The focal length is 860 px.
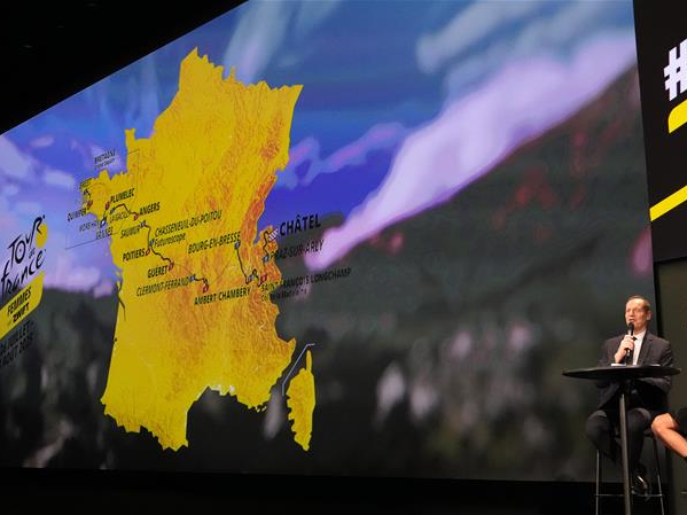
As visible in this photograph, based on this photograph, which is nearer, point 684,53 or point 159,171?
point 684,53

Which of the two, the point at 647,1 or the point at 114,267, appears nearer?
the point at 647,1

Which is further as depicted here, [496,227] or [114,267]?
[114,267]

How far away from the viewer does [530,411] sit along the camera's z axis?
13.8 ft

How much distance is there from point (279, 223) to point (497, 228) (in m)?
1.56

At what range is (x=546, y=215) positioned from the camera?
4.34m

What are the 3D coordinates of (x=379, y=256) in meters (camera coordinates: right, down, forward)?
(0.20, -0.01, 4.97)

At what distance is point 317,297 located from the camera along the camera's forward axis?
5215 mm

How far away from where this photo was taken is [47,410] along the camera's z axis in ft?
22.9

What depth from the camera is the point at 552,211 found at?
4315 millimetres

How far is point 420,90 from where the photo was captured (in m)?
4.93

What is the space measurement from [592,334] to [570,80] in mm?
1284

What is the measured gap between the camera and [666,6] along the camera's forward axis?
4.06m

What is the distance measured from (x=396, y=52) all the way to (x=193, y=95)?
1796mm

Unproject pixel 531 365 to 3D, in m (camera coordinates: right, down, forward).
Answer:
(0.93, 0.53, 4.25)

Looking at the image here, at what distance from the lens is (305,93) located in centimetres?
553

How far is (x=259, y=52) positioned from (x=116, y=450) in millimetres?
3014

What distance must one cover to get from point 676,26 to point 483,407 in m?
2.06

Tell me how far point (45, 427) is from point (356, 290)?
3.30 metres

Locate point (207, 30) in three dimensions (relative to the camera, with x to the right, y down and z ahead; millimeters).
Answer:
(-991, -1650, 6303)

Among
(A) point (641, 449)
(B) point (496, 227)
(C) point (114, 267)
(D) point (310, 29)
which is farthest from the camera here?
(C) point (114, 267)

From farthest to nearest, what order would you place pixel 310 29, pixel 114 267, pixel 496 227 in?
1. pixel 114 267
2. pixel 310 29
3. pixel 496 227

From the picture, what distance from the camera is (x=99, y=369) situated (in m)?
6.57
